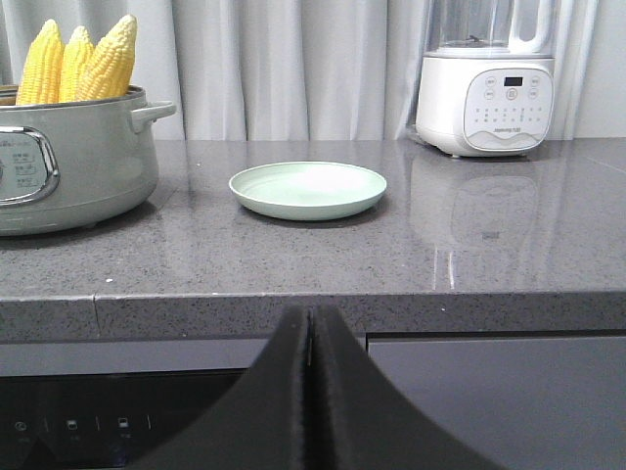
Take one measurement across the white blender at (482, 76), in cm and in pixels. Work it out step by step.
True size ≈ 21.3 cm
Edge pixels: (421, 74), (551, 80)
Apparent size = √((551 - 421)² + (80 - 74)²) = 130 px
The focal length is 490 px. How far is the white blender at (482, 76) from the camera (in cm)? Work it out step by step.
Distance from the camera = focal length × true size / apparent size = 490 × 21.3 / 130 = 80.3 cm
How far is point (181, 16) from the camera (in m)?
0.927
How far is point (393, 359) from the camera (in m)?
0.444
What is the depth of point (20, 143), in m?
0.447
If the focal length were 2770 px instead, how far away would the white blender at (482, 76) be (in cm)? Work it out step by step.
Distance from the camera = focal length × true size / apparent size = 2770 × 21.3 / 130 = 453.9 cm
